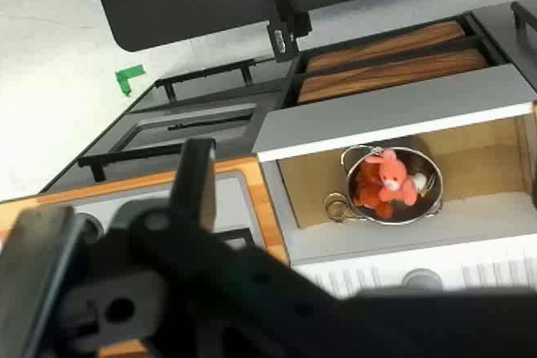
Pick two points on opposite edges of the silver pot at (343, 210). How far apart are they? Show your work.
Physical span: about 12.5 cm
Edge pixels: (346, 184), (442, 186)
Apparent span = sqrt((442 - 346)^2 + (186 - 184)^2) = 96 px
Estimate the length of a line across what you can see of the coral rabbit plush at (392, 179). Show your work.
Physical span: about 6.6 cm
Edge pixels: (382, 152), (400, 199)
Apparent span = sqrt((400 - 382)^2 + (199 - 152)^2) = 50 px
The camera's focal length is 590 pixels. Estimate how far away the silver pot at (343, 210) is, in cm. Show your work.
Distance from the camera = focal length * physical span / apparent span = 590 * 12.5 / 96 = 76.8 cm
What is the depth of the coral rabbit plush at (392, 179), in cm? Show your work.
Distance from the camera = focal length * physical span / apparent span = 590 * 6.6 / 50 = 77.9 cm
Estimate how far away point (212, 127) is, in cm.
95.2
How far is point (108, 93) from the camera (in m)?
1.386
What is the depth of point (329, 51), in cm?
123.8
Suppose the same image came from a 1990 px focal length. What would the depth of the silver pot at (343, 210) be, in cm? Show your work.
Distance from the camera = focal length * physical span / apparent span = 1990 * 12.5 / 96 = 259.1 cm
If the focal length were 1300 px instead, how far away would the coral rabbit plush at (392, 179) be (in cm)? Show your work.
Distance from the camera = focal length * physical span / apparent span = 1300 * 6.6 / 50 = 171.6 cm
